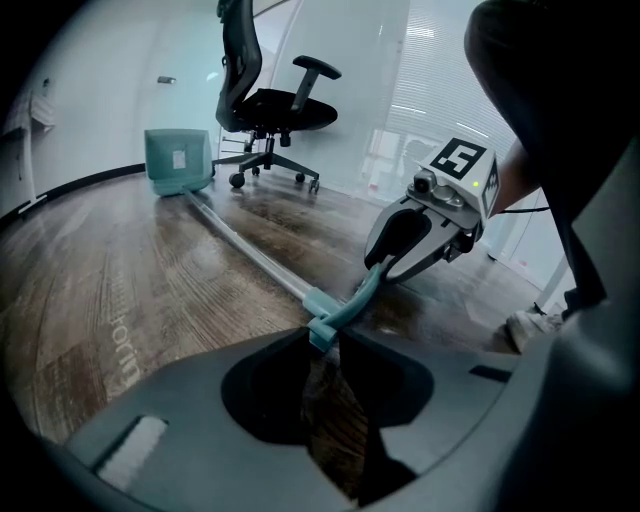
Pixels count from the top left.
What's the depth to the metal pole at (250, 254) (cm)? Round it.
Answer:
18 centimeters or so.
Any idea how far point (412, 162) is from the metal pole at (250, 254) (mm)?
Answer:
Around 1032 millimeters, point to point.
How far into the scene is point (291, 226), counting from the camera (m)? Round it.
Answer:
0.31 meters, roughly.
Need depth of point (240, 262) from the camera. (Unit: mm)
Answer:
Looks like 179 millimeters.
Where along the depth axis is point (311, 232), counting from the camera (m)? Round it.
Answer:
It's roughly 0.30 meters from the lens.
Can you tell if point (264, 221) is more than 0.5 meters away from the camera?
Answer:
No.
